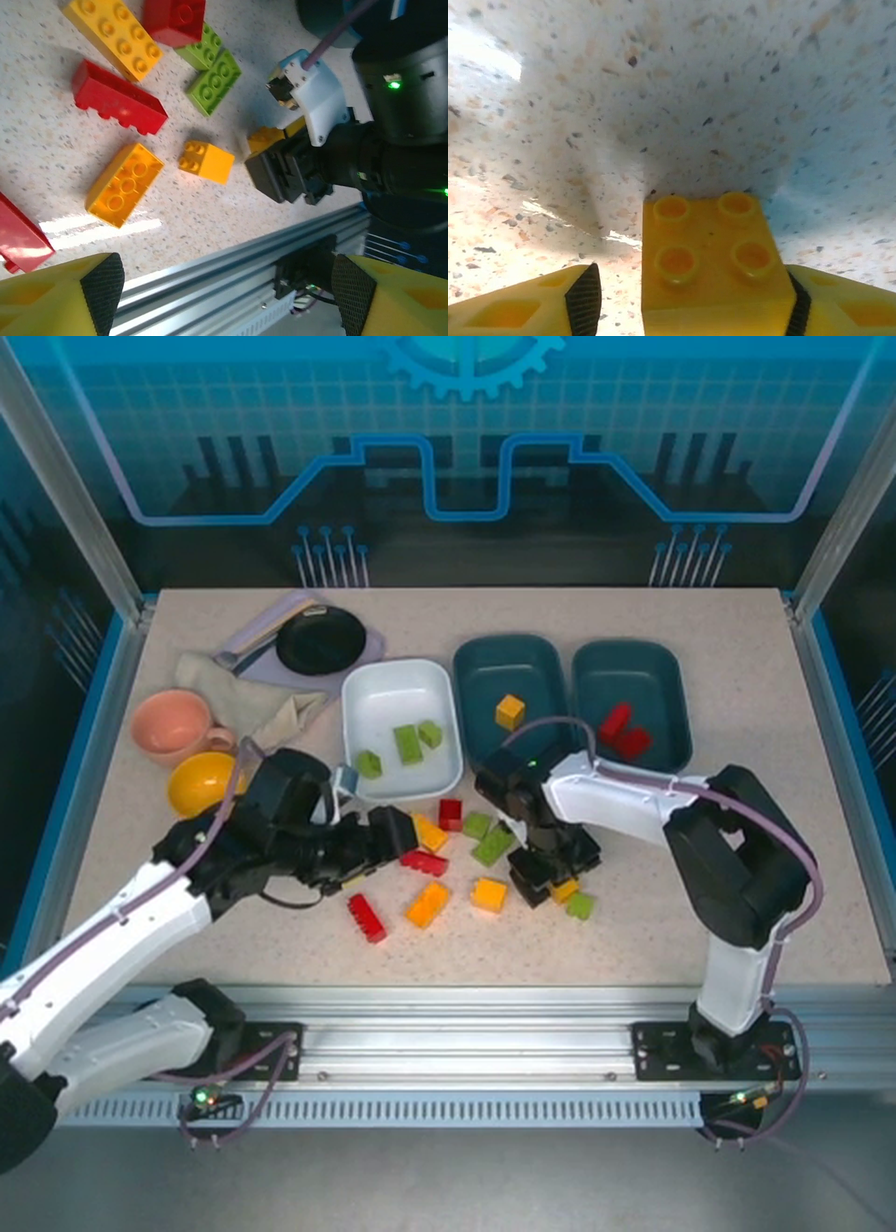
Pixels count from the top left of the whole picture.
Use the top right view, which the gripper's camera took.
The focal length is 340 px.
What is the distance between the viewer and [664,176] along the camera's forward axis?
0.285ft

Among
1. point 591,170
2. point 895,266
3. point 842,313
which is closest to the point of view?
point 842,313

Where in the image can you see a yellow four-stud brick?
[710, 281]

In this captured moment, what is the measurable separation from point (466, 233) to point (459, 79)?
0.154 ft

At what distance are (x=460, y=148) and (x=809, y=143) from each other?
0.275 ft

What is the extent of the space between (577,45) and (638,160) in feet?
0.099

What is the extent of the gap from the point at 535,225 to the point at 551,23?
5.6 centimetres

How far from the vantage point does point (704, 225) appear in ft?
0.278

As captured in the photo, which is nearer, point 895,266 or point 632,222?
point 632,222

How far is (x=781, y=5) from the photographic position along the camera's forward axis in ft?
0.207

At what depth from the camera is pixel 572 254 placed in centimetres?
10.3

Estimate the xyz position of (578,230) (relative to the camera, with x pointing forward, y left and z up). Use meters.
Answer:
(0.096, 0.026, -0.018)

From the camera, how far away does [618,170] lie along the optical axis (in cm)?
8.5

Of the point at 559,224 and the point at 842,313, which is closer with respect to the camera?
the point at 842,313

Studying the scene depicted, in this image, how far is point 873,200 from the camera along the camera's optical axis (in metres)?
0.096

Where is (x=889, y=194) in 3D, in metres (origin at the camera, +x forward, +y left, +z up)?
(0.095, -0.064, -0.008)

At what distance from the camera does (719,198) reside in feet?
0.298

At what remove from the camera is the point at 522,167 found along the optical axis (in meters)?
0.082
